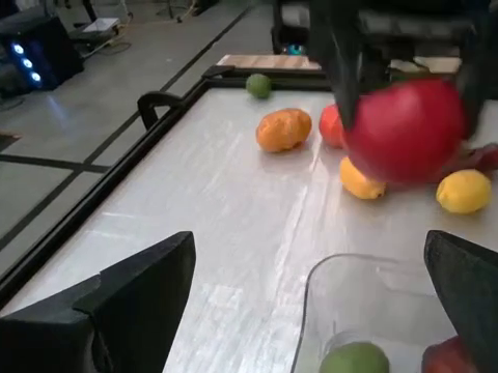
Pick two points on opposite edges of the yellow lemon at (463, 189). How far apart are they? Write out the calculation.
Real span ≈ 5.1 cm
Edges: (463, 170), (463, 212)
Span in pixels = 212 − 170 = 42 px
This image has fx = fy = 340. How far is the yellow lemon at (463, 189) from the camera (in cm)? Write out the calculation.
Depth = focal length × real span / span in pixels = 340 × 5.1 / 42 = 41.3 cm
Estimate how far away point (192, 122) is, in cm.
64.7
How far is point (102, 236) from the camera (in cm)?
45.0
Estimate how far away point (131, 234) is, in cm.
44.8
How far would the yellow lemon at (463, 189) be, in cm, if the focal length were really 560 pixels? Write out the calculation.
Depth = focal length × real span / span in pixels = 560 × 5.1 / 42 = 68.0 cm
